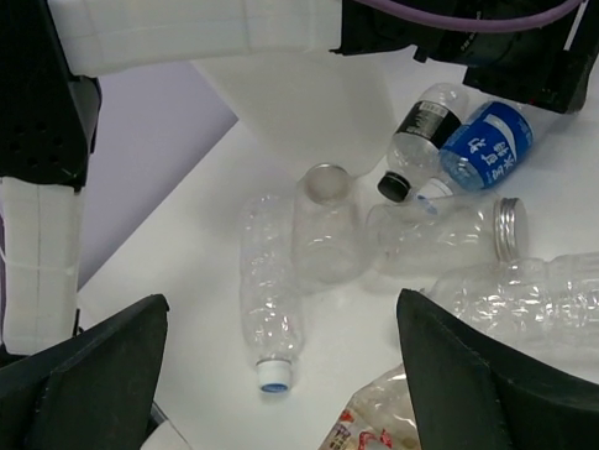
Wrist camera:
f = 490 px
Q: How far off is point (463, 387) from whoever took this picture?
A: 9.2 centimeters, roughly.
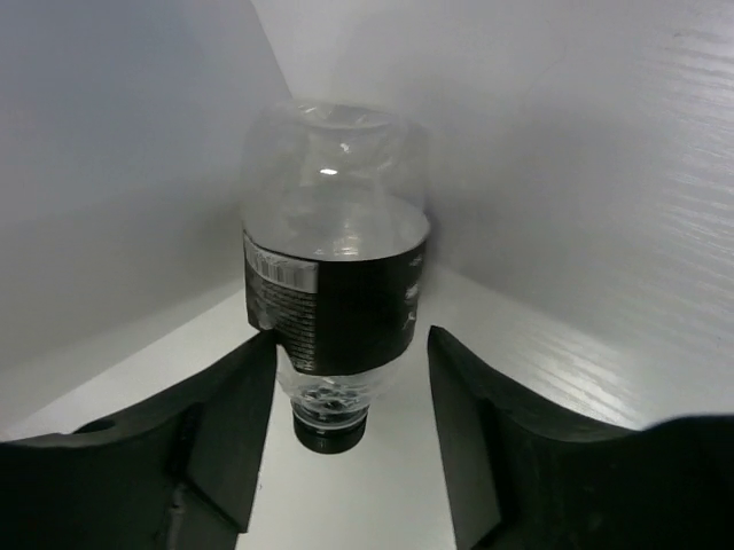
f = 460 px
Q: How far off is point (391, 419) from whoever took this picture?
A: 21.2 centimeters, roughly.
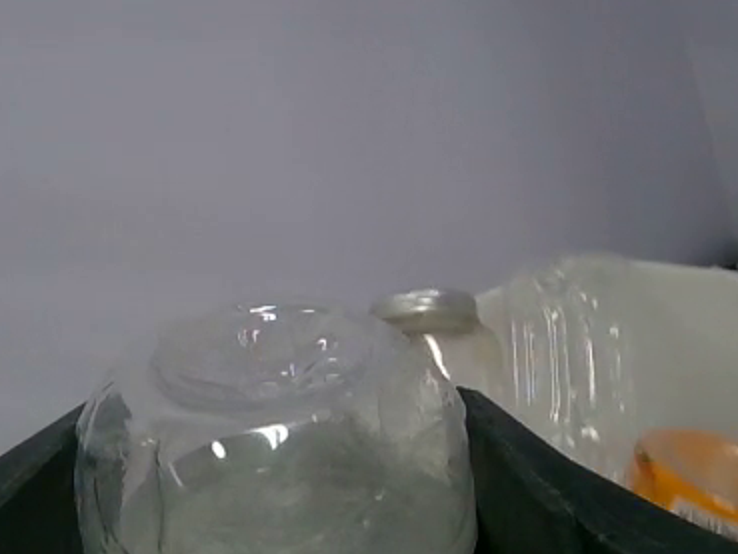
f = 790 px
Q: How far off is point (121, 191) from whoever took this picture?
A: 52.0 centimeters, roughly.
